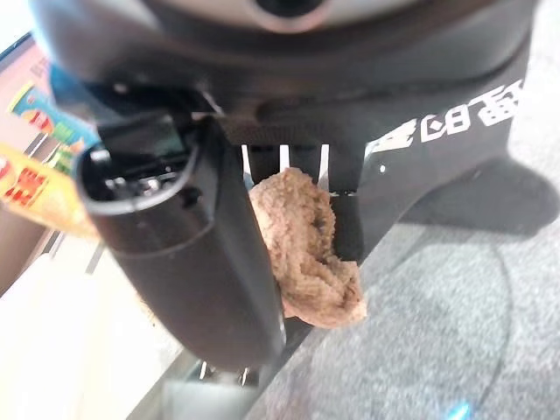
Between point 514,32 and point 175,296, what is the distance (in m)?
0.091

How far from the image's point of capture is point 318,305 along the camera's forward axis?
0.103 m

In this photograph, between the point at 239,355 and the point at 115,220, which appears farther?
the point at 239,355

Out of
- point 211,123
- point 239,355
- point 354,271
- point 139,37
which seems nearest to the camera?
point 139,37

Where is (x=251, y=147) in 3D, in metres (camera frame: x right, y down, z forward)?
(-0.012, -0.031, 0.116)

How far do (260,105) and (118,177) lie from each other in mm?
36

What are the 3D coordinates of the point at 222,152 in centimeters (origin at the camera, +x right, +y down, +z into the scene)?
(-1.4, -1.6, 6.5)

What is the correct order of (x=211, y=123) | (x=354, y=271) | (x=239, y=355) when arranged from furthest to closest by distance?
(x=354, y=271) → (x=239, y=355) → (x=211, y=123)

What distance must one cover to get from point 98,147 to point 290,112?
0.045 metres

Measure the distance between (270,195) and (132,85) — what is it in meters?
0.066

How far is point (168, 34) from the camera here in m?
0.043

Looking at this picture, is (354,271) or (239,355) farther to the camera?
(354,271)

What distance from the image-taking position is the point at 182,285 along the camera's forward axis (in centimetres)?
6.7

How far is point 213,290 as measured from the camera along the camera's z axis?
70 mm

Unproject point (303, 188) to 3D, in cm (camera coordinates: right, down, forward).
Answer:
(1.1, -1.3, 11.3)

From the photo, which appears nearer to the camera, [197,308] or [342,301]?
[197,308]

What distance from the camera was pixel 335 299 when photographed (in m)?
0.105

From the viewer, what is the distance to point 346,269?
0.115m

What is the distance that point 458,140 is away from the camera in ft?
0.560

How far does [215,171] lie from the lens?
0.200ft

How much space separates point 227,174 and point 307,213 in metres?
0.052

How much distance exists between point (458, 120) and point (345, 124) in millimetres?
147

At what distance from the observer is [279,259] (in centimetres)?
10.1
